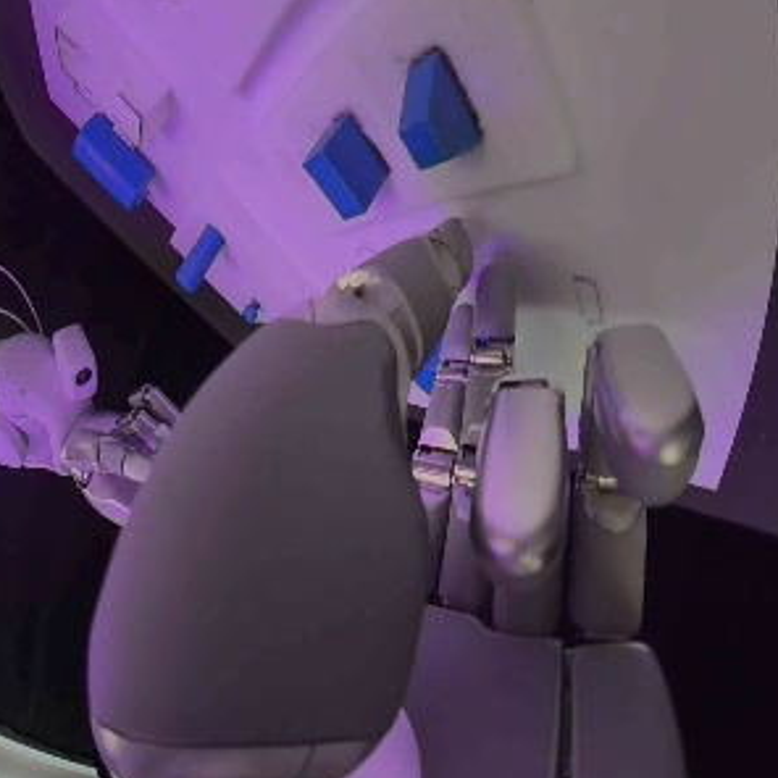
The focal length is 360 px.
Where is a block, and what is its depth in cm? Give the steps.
Pixel: (437, 116)
Opposite edges: (411, 70), (454, 157)
Size in pixels = √((454 - 411)² + (157 - 70)²) = 97 px
Actual size ≈ 2.1 cm
Depth = focal length × actual size / size in pixels = 360 × 2.1 / 97 = 7.8 cm
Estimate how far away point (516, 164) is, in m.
0.09
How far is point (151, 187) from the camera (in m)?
0.25
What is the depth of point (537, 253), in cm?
11.1
